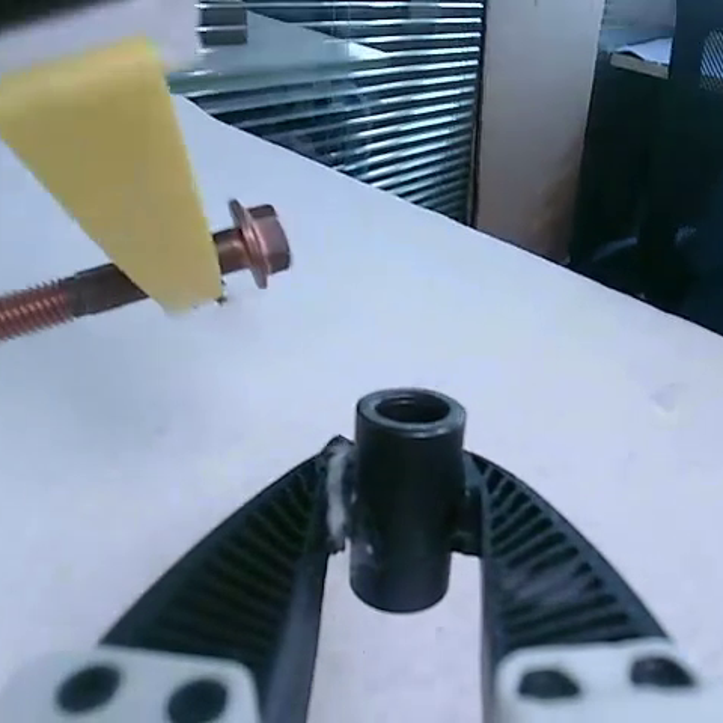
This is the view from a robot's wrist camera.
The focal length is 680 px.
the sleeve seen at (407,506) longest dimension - 42mm
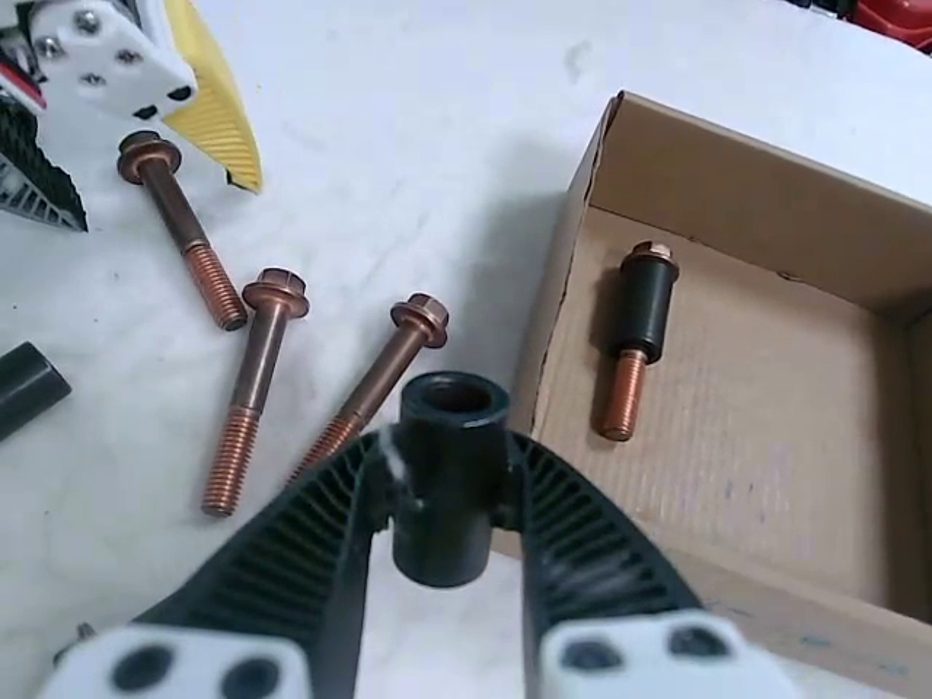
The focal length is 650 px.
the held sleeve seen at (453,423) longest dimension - 42mm
